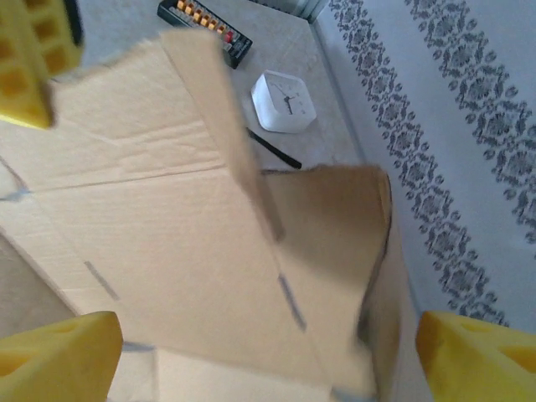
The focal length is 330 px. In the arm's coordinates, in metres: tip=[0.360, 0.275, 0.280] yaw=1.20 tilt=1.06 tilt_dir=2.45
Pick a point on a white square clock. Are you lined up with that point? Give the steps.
White square clock: at (283, 105)
Where the gripper would land if it went straight down: (130, 372)
Error right in the image ≈ 0.147 m
Error up in the image ≈ 0.364 m
Image right, in the arm's axes = (cos(yaw), sin(yaw)) = (cos(1.20), sin(1.20)) = (0.362, 0.932)
Image up, in the arm's axes = (-sin(yaw), cos(yaw)) = (-0.932, 0.362)
Move = error right · image right + error up · image up = 0.147 · (0.362, 0.932) + 0.364 · (-0.932, 0.362) = (-0.286, 0.269) m
New position = tip + move = (0.360, 0.275) + (-0.286, 0.269) = (0.074, 0.544) m
Length of the move = √((-0.286)² + 0.269²) = 0.393 m
Lined up (within 0.02 m)? 0.393 ≥ 0.02, so no
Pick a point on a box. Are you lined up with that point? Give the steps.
Box: at (140, 205)
Where the gripper would land if it went straight down: (130, 372)
Error right in the image ≈ -0.036 m, after correcting for the viewing angle (in raw pixels, the point is right of the landing spot)
Error up in the image ≈ 0.058 m
Image right, in the arm's axes = (cos(yaw), sin(yaw)) = (cos(1.20), sin(1.20)) = (0.362, 0.932)
Image up, in the arm's axes = (-sin(yaw), cos(yaw)) = (-0.932, 0.362)
Move = error right · image right + error up · image up = -0.036 · (0.362, 0.932) + 0.058 · (-0.932, 0.362) = (-0.067, -0.013) m
New position = tip + move = (0.360, 0.275) + (-0.067, -0.013) = (0.293, 0.262) m
Length of the move = √((-0.067)² + (-0.013)²) = 0.068 m
Lined up (within 0.02 m)? 0.068 ≥ 0.02, so no
